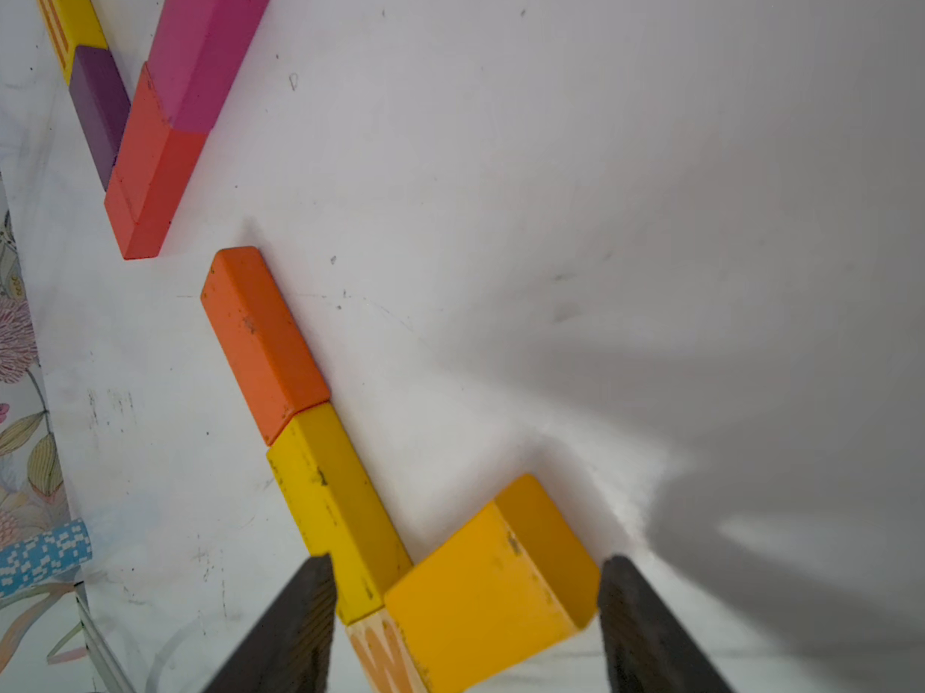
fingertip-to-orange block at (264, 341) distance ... 100mm
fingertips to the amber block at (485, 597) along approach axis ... 11mm
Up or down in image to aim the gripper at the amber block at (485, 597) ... down
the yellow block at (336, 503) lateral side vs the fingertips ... left
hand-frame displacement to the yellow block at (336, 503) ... left 38mm, then down 27mm, then forward 45mm
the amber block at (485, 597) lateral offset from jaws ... right 4mm
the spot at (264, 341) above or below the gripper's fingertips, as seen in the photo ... above
